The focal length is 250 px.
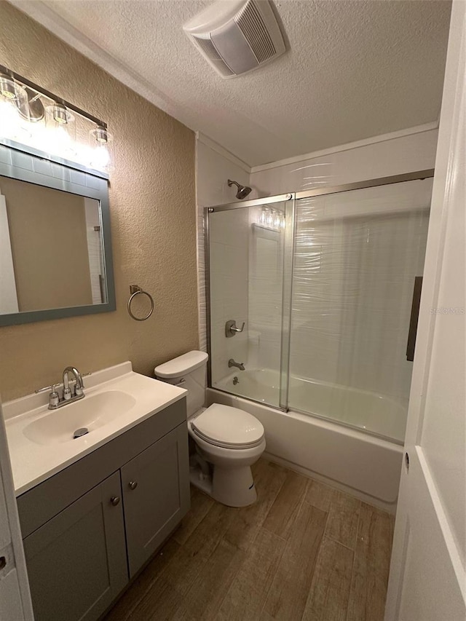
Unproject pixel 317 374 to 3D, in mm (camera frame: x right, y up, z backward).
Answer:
(746, -568, -2262)

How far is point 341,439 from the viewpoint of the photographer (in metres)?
1.61

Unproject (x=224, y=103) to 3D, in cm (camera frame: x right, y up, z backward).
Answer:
(-5, 123, -151)

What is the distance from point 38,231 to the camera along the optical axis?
1104mm

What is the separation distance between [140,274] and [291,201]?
1.19 metres

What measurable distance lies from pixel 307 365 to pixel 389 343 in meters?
0.67

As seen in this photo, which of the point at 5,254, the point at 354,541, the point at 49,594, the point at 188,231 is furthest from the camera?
the point at 188,231

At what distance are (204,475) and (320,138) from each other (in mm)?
2547

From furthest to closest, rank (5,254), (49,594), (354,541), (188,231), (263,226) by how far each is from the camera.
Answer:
(263,226)
(188,231)
(354,541)
(5,254)
(49,594)

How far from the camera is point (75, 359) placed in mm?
1243

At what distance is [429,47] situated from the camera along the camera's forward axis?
114 cm

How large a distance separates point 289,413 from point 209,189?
1.79m

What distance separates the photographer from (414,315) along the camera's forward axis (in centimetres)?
123

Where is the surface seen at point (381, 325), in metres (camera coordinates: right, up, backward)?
(1.18, -0.12, -2.03)

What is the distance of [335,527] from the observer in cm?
141

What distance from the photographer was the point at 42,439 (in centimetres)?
105

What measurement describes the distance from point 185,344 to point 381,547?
159cm

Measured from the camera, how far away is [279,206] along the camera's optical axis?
1939 millimetres

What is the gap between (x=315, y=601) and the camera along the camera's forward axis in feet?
3.62

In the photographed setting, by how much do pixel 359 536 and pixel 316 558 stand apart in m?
0.28

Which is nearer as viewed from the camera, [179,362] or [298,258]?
[179,362]

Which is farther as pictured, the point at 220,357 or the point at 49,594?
the point at 220,357

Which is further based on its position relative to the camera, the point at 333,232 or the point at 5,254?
the point at 333,232
